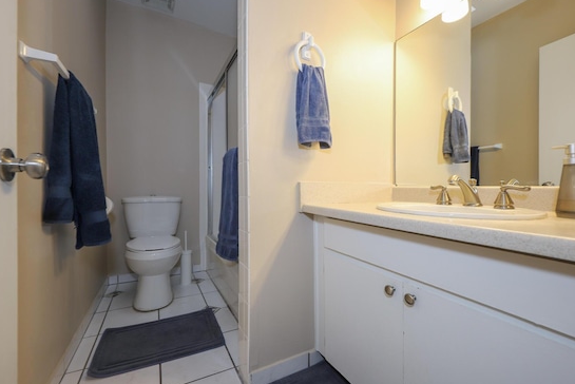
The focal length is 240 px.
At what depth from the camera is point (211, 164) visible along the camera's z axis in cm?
242

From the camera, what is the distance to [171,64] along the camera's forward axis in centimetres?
245

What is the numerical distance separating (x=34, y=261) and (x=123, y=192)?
4.80ft

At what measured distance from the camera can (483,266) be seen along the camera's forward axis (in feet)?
1.77

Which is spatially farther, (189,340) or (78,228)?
(189,340)

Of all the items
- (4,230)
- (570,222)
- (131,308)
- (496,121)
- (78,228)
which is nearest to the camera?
(4,230)

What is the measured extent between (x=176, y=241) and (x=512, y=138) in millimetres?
2099

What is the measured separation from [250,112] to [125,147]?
181 cm

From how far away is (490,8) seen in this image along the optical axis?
3.27ft

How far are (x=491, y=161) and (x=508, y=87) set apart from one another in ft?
1.00

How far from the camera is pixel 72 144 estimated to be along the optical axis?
44.2 inches

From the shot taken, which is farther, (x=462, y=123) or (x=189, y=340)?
(x=189, y=340)

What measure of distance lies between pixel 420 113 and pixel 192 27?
8.00 feet

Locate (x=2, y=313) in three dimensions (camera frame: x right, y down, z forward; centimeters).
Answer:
(-55, 24, 50)

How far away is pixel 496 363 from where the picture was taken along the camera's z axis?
0.52 metres

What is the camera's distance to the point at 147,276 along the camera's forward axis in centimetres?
180

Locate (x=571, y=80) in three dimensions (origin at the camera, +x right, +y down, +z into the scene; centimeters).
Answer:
(96, -38, 79)

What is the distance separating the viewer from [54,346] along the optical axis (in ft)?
3.61

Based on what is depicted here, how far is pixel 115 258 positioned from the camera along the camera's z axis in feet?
7.44

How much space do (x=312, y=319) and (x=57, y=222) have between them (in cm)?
117

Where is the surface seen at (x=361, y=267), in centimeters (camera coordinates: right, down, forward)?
(28, 28, 89)

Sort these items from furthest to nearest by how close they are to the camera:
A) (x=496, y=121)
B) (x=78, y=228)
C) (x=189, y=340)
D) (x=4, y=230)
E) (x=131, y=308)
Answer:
(x=131, y=308)
(x=189, y=340)
(x=78, y=228)
(x=496, y=121)
(x=4, y=230)
